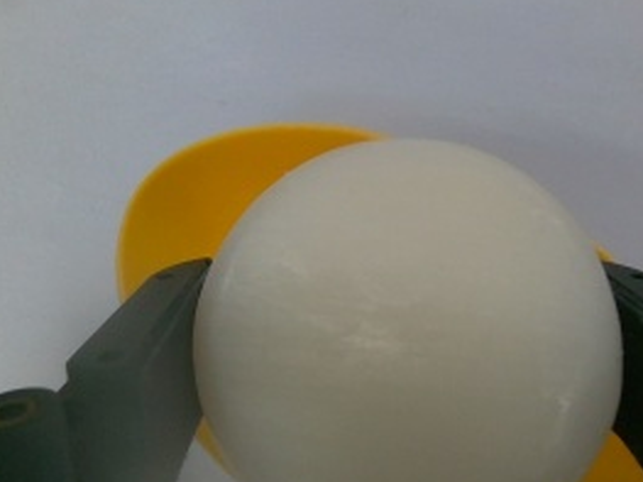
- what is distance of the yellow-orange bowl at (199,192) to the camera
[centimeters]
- 12.8 centimeters.
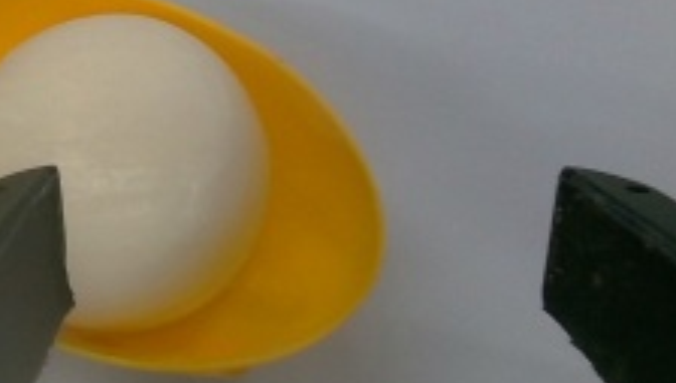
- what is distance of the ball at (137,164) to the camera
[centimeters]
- 12.1 centimeters.
